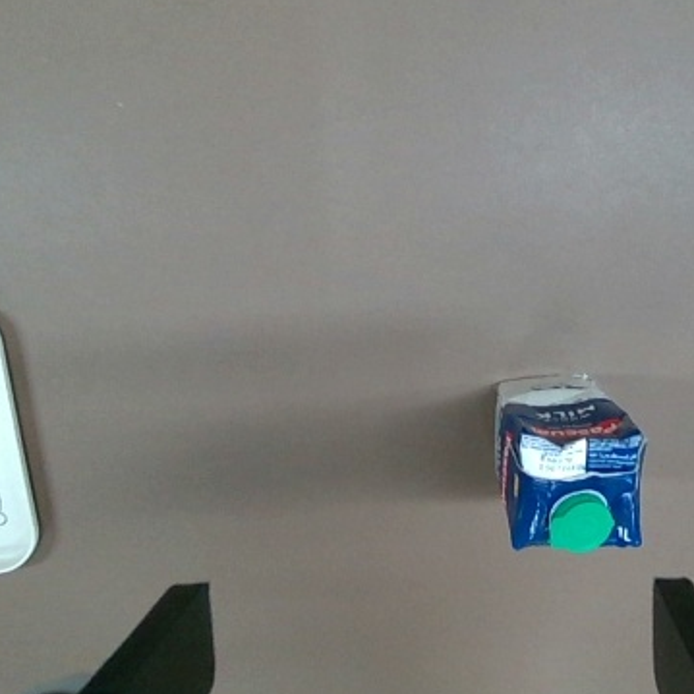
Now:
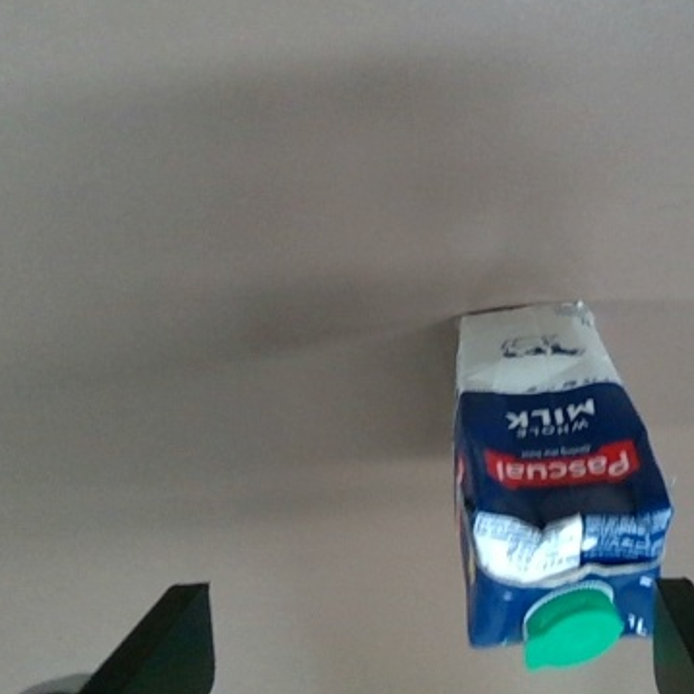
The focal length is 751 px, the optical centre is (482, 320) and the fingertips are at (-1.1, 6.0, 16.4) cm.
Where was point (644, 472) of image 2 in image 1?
[626, 428]
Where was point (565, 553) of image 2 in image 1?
[576, 461]
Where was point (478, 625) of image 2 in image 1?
[518, 528]
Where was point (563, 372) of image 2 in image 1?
[574, 396]
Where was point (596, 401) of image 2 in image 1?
[595, 405]
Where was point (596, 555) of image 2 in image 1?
[595, 466]
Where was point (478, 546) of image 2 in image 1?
[522, 456]
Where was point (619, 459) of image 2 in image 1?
[610, 426]
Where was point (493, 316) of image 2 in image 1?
[525, 380]
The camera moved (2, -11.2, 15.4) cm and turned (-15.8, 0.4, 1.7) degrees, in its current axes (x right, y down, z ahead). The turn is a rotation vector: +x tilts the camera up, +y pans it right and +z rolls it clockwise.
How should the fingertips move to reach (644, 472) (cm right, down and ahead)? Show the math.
Same point in image 1: (626, 428)
Lens distortion: small
Without the rotation = (626, 428) rotated by (15.8, -0.4, -1.7) degrees = (621, 215)
Shift in y = 215 - 472 = -257 px
Pixels from centre = 215 - 320 = -105 px
Depth = (focal length * move down - pixels from centre * move ahead) / shift = (751 * (-11.2) - (-105) * 15.4) / (-257) = (-8411.2 - (-1617)) / (-257) = -6794.2 / (-257) = 26.4 cm
Right of the camera = (x - centre x) * depth / focal length = (644 - 482) * 26.4 / 751 = 5.7 cm
Down from the camera = (y - centre y) * depth / focal length = (472 - 320) * 26.4 / 751 = 5.3 cm
From the fingertips = (right, down, depth) - fingertips = (5.7, 5.3, 26.4) - (-1.1, 6.0, 16.4) = (6.8, -0.7, 10.0) cm
Between the fingers? no
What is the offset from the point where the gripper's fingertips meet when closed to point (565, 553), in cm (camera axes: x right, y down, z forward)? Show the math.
Same point in image 1: (576, 461)
Lens distortion: small
Without the rotation = (576, 461) rotated by (15.8, -0.4, -1.7) degrees = (571, 249)
Shift in y = 249 - 553 = -304 px
Pixels from centre = 249 - 320 = -71 px
Depth = (focal length * move down - pixels from centre * move ahead) / shift = (751 * (-11.2) - (-71) * 15.4) / (-304) = (-8411.2 - (-1093.4)) / (-304) = -7317.8 / (-304) = 24.1 cm
Right of the camera = (x - centre x) * depth / focal length = (565 - 482) * 24.1 / 751 = 2.7 cm
Down from the camera = (y - centre y) * depth / focal length = (553 - 320) * 24.1 / 751 = 7.5 cm
From the fingertips = (right, down, depth) - fingertips = (2.7, 7.5, 24.1) - (-1.1, 6.0, 16.4) = (3.8, 1.5, 7.7) cm
Between the fingers? no
